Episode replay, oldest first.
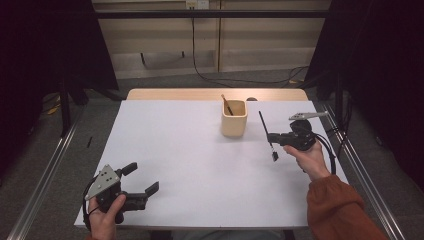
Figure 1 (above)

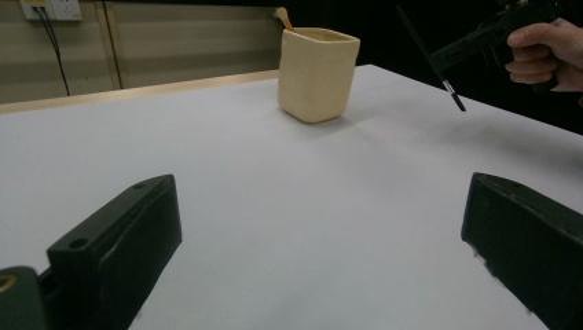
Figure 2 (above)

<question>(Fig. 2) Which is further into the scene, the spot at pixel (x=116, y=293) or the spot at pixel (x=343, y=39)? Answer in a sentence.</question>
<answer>Checking the spot at pixel (x=116, y=293) against the spot at pixel (x=343, y=39), the farther from the camera turns out to be the spot at pixel (x=343, y=39).</answer>
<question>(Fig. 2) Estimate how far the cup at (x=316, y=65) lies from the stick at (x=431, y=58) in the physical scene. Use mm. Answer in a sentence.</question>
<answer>The cup at (x=316, y=65) lies at a distance from the stick at (x=431, y=58) of about 150 millimetres.</answer>
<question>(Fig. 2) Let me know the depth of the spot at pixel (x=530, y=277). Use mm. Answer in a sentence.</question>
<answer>As far as I can tell, the spot at pixel (x=530, y=277) is 76 millimetres from the camera.</answer>
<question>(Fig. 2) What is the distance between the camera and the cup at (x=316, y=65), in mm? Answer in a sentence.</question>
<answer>Relative to the camera, the cup at (x=316, y=65) sits at a depth of 360 millimetres.</answer>
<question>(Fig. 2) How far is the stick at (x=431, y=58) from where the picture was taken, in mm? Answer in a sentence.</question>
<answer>The distance from the camera to the stick at (x=431, y=58) is 379 millimetres.</answer>
